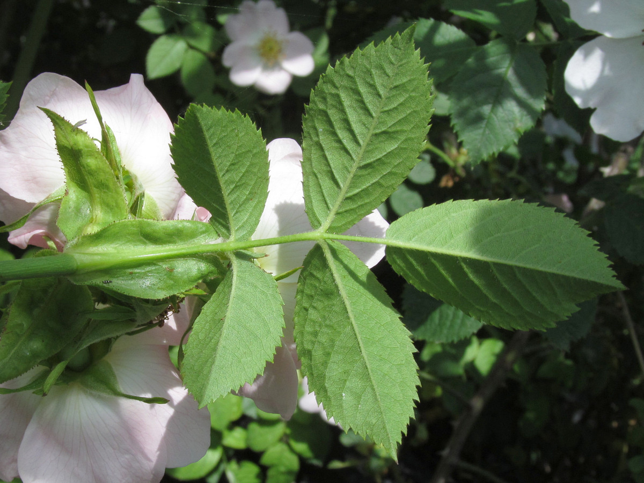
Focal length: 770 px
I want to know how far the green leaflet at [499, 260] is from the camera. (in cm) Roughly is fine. The depth is 12 cm.
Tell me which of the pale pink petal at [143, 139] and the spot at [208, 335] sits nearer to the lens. The spot at [208, 335].
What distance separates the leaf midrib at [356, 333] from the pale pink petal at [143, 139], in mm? Best guess: 58 mm.
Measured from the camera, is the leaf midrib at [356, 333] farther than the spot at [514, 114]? No
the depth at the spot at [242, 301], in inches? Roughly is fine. The depth is 5 in.
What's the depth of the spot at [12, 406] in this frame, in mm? I'd say 140 mm.
